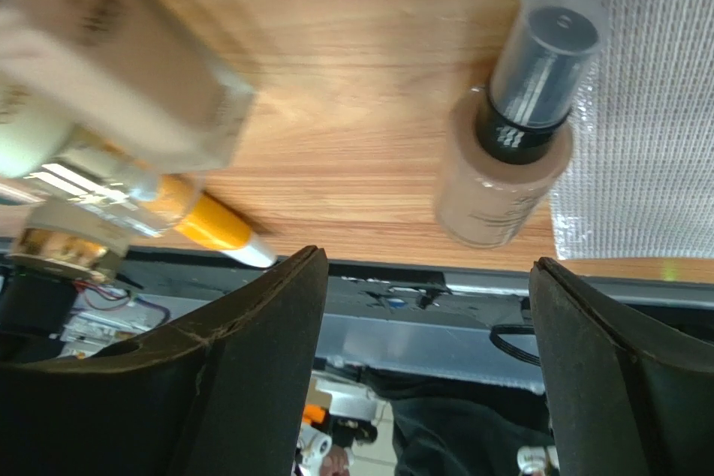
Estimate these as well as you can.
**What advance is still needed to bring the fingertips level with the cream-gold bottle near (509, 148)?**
That'd be 1.4 centimeters.

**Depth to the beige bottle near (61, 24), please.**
I'd estimate 11.7 centimeters.

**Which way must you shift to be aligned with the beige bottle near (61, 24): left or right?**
Pretty sure it's left.

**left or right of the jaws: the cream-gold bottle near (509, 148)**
The answer is right.

